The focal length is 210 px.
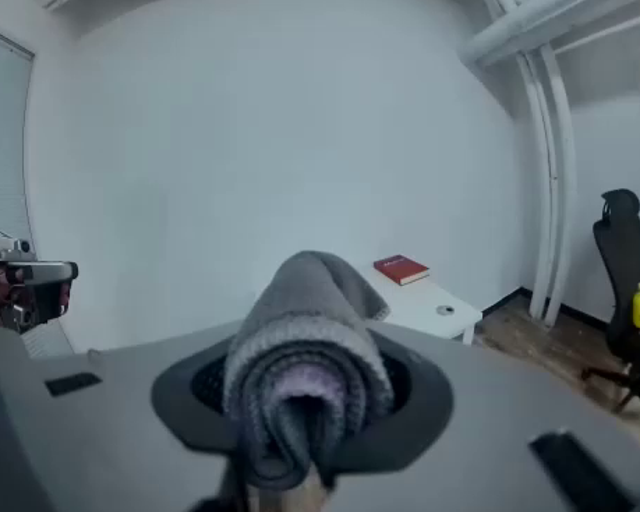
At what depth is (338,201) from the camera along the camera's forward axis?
1.05 meters

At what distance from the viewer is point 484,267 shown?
4.660 feet

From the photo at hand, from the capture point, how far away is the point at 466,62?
0.93 metres

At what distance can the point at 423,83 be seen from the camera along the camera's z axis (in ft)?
3.10

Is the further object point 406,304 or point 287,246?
point 287,246

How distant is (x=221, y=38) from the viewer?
661mm

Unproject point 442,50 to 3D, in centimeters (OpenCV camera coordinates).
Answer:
(87.7, -131.9, 89.5)

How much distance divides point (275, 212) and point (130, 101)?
101.4cm

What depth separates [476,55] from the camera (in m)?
0.84

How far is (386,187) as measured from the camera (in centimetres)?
108.1

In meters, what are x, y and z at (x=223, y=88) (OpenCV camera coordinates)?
(-0.474, -0.805, 0.762)

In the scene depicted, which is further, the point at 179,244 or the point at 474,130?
the point at 474,130

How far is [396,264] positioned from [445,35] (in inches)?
64.33

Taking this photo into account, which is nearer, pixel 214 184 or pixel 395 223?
pixel 214 184

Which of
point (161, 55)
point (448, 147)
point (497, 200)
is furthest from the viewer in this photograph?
point (497, 200)

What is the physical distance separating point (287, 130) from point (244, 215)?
0.47m

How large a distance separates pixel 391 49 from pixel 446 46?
0.51 meters

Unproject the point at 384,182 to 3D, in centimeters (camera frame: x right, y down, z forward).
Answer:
(35.3, -39.0, 106.9)

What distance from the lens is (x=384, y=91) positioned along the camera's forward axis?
3.025 feet

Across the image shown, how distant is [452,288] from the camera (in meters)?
1.39

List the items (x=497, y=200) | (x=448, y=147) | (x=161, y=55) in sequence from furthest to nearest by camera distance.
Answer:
(x=497, y=200), (x=448, y=147), (x=161, y=55)

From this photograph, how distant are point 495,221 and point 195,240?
198.7 centimetres

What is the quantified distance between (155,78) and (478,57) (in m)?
2.06
